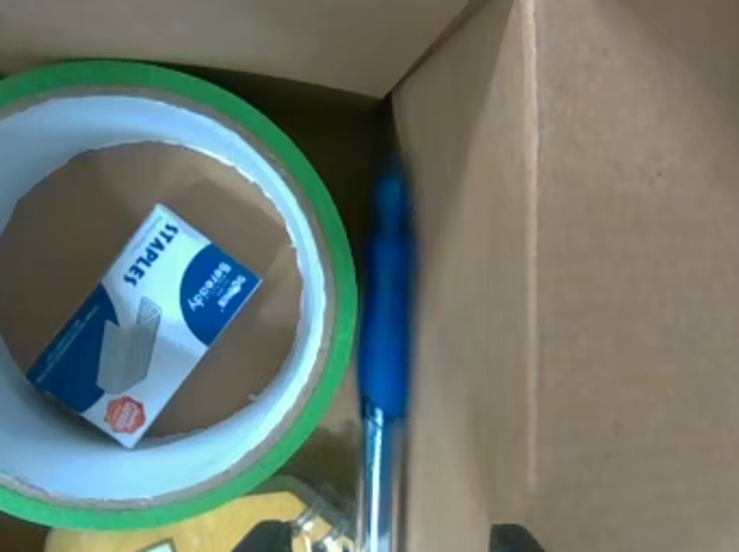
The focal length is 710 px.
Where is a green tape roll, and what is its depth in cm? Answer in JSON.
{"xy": [59, 89], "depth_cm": 12.7}
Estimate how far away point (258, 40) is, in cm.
12.1
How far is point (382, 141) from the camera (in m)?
0.174
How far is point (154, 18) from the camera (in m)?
0.110
